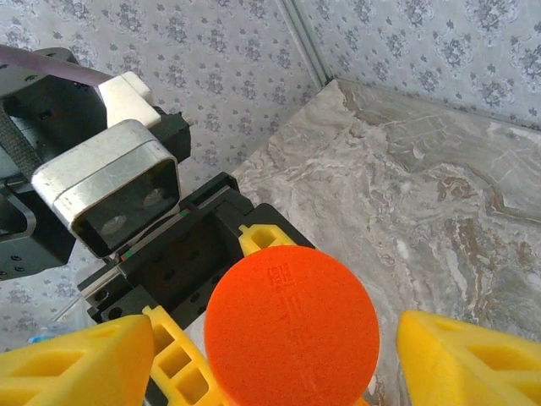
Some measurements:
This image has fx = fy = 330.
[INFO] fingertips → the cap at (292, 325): 0.5 centimeters
